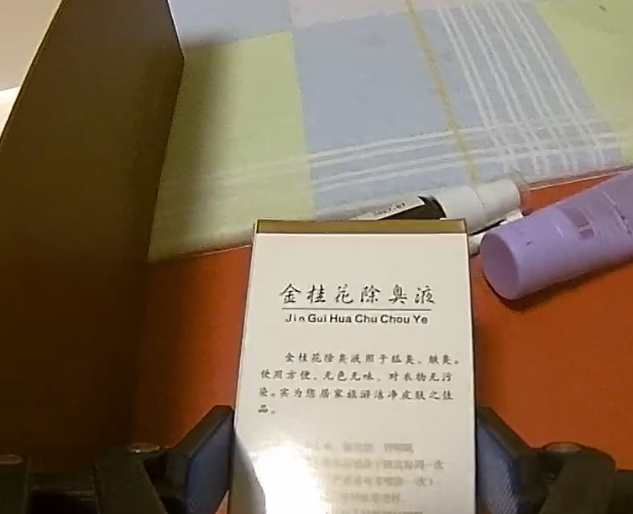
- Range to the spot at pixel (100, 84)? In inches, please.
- 8.6 inches
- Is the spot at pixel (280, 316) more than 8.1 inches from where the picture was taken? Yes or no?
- No
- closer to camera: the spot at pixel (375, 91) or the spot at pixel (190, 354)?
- The spot at pixel (190, 354)
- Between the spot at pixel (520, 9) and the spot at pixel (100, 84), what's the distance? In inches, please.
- 9.8 inches
